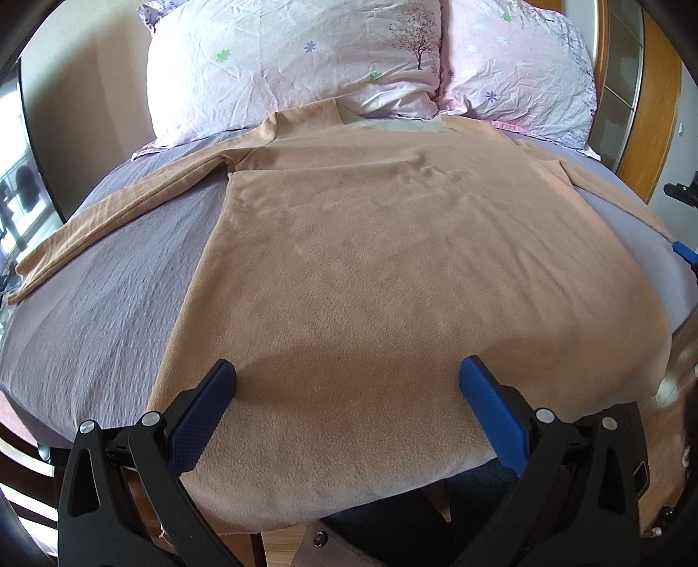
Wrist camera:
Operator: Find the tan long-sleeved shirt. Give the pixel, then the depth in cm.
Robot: 393,244, 17 cm
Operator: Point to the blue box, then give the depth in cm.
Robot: Not in this picture
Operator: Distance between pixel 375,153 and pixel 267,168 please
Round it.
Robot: Roughly 12 cm
